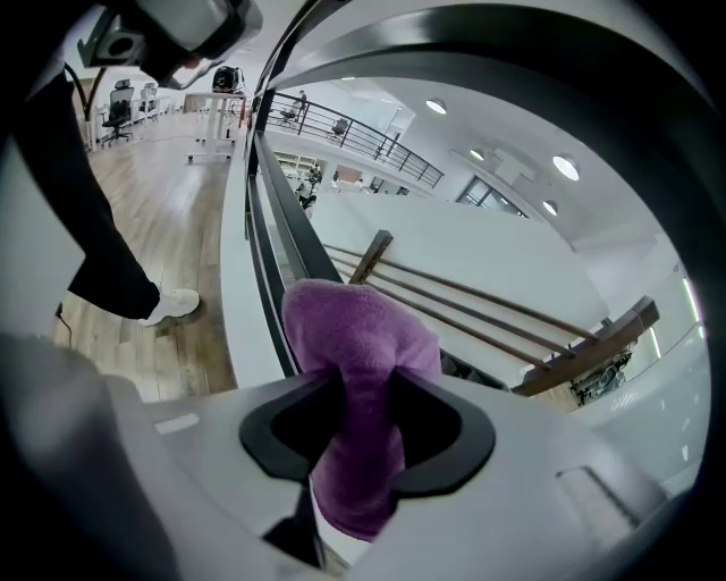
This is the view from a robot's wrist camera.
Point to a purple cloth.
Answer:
column 357, row 342
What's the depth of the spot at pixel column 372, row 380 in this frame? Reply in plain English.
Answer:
That's 84 mm.
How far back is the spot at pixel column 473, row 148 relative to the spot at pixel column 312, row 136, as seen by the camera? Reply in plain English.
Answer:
The spot at pixel column 473, row 148 is farther by 1109 mm.
